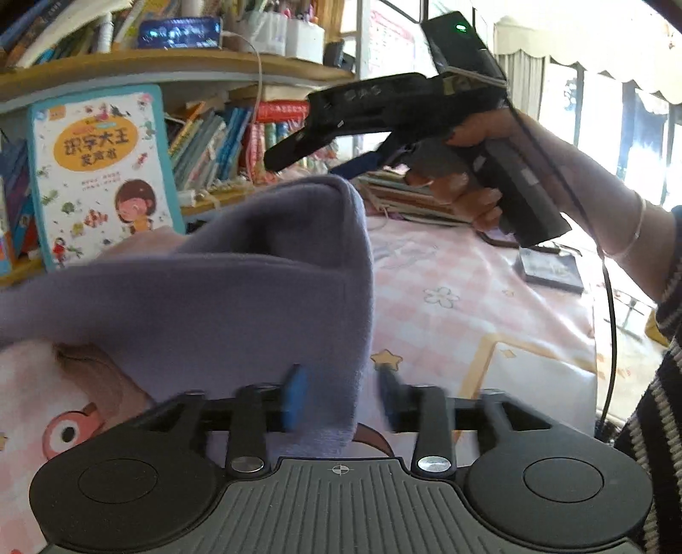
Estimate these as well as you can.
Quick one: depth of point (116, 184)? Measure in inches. About 14.6 inches
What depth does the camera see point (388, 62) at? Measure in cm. About 123.2 centimeters
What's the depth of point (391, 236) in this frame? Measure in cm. About 48.2 centimeters
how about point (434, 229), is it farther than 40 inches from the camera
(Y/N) N
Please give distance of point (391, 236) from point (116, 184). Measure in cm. About 43.6 centimeters
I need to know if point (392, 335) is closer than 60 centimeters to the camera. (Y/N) Y
